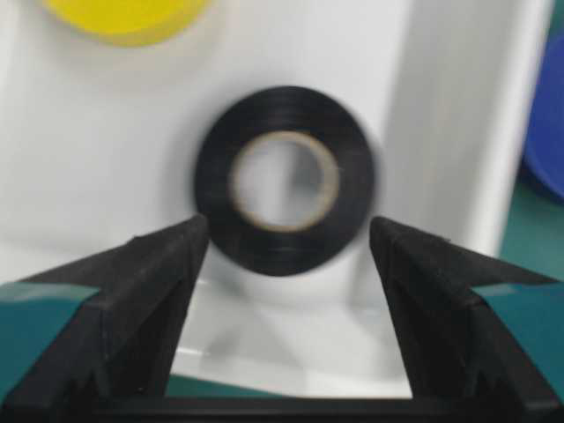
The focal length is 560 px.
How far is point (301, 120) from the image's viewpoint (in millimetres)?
204

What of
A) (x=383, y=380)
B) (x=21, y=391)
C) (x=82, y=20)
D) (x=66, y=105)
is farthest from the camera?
(x=66, y=105)

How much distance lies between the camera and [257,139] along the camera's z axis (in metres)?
0.205

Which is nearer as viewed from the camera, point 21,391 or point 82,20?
point 21,391

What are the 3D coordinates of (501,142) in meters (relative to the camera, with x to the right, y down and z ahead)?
(0.073, -0.021, 0.179)

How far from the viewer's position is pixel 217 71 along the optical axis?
0.740 feet

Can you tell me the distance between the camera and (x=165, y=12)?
0.679 ft

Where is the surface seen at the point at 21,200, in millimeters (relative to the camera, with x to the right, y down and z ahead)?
(-104, -3, 231)

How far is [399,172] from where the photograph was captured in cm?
21.9

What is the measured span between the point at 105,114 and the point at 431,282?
0.159 meters

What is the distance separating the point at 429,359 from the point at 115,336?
0.072 metres

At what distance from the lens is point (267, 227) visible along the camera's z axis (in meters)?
0.206

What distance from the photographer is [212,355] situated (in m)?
0.200

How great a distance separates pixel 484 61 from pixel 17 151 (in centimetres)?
18.4

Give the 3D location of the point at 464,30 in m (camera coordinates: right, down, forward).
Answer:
(0.072, -0.066, 0.209)

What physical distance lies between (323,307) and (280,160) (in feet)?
0.198

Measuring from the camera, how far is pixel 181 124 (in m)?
0.227

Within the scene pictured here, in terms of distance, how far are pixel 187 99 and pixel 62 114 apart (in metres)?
0.052

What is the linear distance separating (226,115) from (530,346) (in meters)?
0.142

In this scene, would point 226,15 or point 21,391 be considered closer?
point 21,391

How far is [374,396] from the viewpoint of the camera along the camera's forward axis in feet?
0.617

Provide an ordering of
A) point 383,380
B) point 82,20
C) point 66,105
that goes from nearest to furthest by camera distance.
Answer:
point 383,380 → point 82,20 → point 66,105
